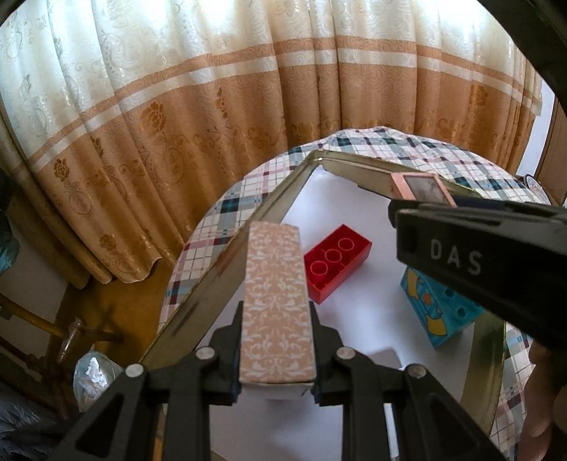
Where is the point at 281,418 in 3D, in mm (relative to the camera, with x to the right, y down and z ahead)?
(0, 114, 111)

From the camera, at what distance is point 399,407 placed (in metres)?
0.06

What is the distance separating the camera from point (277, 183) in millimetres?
286

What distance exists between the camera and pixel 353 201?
0.24 m

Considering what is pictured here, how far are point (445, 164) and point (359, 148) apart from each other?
0.14m

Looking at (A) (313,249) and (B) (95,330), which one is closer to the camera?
(A) (313,249)

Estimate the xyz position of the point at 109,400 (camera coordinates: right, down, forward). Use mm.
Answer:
(-52, 49, 42)

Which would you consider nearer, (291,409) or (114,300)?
(291,409)

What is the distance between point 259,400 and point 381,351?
3.49 inches

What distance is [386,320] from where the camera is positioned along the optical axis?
15.3 centimetres

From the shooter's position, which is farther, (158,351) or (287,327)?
(158,351)

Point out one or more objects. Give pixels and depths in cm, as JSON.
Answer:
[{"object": "gold metal tin", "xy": [221, 286], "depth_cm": 16.2}, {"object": "blue brick", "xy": [437, 313], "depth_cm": 12.4}, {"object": "red brick", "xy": [336, 263], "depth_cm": 17.0}]

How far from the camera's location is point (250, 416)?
112 mm

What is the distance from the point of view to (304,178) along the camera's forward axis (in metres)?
0.25

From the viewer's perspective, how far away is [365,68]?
16.13 inches

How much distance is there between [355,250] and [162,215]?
0.68m

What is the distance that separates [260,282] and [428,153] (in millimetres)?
356

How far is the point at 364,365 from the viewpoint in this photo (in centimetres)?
6.6
